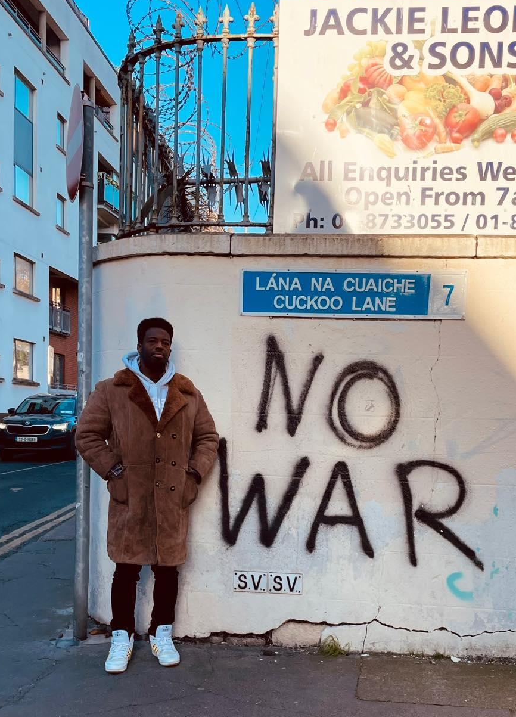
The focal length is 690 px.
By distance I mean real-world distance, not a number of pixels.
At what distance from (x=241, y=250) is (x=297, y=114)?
90 cm

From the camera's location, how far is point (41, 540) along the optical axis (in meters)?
7.34

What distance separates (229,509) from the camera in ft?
13.8

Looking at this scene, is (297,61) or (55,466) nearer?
(297,61)

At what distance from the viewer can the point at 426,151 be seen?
414 centimetres

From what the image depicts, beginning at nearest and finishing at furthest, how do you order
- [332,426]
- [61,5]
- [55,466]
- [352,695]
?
1. [352,695]
2. [332,426]
3. [55,466]
4. [61,5]

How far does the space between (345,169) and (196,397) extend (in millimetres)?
1638

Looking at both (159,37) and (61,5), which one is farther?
(61,5)

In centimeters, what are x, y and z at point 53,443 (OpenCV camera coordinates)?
(-457, 192, 1555)

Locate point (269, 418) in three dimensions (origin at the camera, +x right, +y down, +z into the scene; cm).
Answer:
(7, 37, 421)

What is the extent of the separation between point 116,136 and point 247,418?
3359cm

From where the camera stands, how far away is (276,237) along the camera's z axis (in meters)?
4.18

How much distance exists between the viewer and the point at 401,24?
13.7 ft

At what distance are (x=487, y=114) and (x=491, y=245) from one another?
0.79m

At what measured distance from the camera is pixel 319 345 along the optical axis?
13.7ft

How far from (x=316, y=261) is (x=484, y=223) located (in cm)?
102

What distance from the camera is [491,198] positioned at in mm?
4103

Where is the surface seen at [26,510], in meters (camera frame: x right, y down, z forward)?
(-3.05, 2.01, 9.11)

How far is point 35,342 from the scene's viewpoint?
26059mm

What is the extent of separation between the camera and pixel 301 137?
4257 mm

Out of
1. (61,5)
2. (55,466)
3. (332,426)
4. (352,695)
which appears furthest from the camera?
(61,5)

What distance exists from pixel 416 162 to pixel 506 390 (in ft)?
4.78
